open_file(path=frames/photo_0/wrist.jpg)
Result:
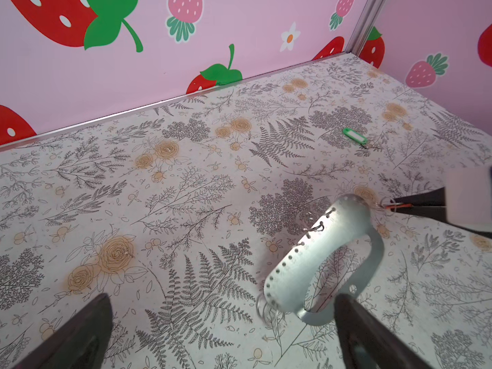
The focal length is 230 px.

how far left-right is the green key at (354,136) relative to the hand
25.5 cm to the right
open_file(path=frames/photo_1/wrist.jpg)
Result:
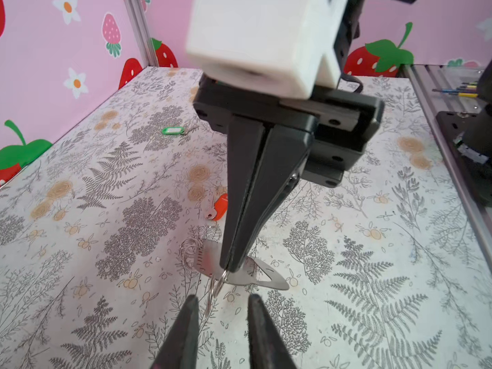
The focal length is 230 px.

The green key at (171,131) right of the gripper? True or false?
false
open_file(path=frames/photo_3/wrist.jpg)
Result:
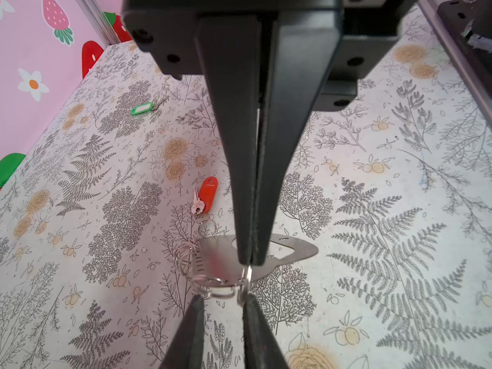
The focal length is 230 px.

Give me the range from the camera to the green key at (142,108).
about 42.6 cm
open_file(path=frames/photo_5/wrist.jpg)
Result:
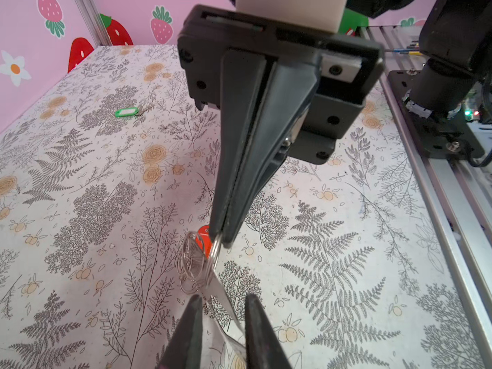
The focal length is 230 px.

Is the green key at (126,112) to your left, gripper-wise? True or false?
true
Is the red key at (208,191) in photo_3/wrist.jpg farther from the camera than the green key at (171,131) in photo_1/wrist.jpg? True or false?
false
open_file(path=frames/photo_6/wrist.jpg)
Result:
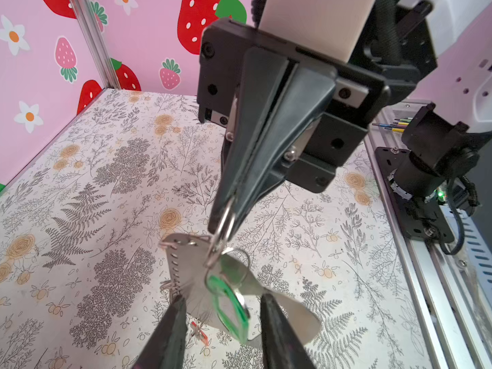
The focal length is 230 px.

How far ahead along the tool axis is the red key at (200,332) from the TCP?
about 11.5 cm
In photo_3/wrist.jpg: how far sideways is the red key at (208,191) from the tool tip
1.8 cm to the left
